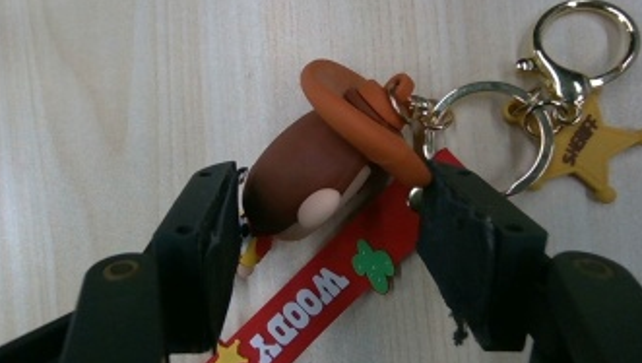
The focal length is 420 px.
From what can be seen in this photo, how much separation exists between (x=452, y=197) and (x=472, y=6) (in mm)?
60

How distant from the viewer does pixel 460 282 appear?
79mm

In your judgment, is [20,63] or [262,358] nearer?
[262,358]

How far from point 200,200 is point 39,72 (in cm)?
10.5

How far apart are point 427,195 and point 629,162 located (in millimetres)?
56

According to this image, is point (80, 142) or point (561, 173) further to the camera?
point (80, 142)

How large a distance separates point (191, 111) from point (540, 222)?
0.102 meters

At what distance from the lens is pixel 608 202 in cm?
10.6

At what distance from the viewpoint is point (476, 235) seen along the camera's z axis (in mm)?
72

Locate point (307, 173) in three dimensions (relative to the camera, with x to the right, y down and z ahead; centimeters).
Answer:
(-0.3, -0.2, 9.4)

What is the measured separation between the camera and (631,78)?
4.14 inches

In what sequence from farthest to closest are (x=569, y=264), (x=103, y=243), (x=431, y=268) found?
(x=103, y=243), (x=431, y=268), (x=569, y=264)

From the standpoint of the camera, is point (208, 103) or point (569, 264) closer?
point (569, 264)

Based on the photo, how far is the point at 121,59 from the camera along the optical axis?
0.432 feet

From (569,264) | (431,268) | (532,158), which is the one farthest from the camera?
(532,158)

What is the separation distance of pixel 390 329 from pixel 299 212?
0.046m

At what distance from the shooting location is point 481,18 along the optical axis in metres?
0.111

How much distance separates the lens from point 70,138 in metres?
0.136

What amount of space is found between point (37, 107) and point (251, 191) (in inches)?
3.94

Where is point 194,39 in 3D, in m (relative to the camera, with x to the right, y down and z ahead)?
(-0.039, -0.044, 0.126)

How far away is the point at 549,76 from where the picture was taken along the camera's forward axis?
0.105 meters

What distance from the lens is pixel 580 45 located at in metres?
0.107

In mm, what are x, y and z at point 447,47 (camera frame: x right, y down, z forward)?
(34, -36, 113)
